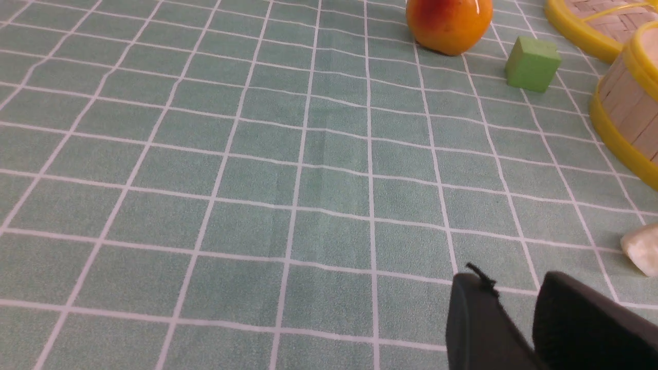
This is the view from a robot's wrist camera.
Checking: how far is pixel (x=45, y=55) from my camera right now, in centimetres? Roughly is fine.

Pixel (x=45, y=55) sits about 34 centimetres away.

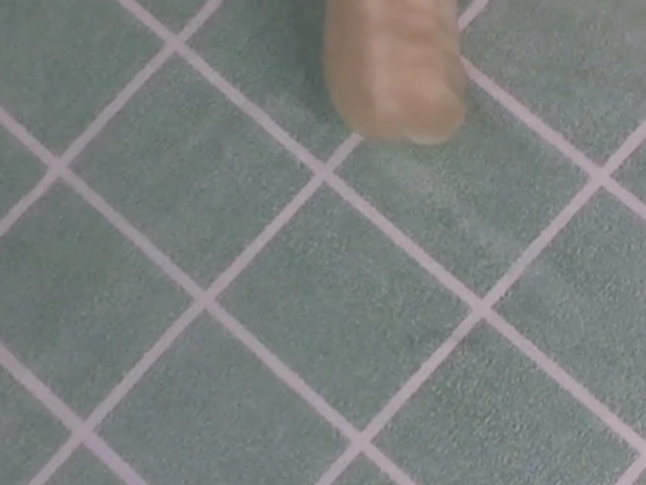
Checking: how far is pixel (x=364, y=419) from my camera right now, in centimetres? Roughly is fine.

Pixel (x=364, y=419) sits about 30 centimetres away.

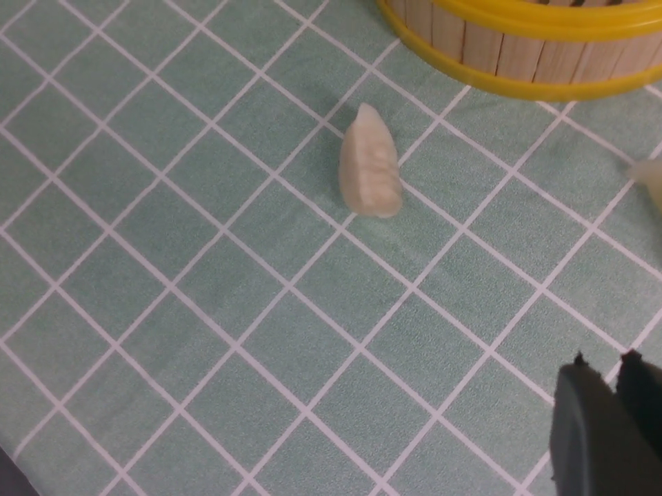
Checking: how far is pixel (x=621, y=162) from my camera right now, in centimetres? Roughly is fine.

Pixel (x=621, y=162) sits about 31 centimetres away.

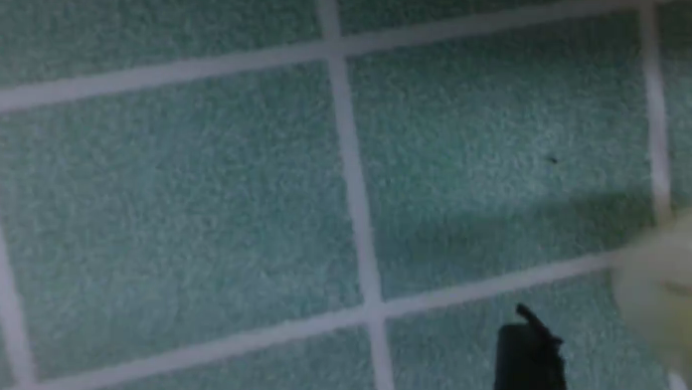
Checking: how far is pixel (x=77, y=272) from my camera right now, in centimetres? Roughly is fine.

Pixel (x=77, y=272) sits about 13 centimetres away.

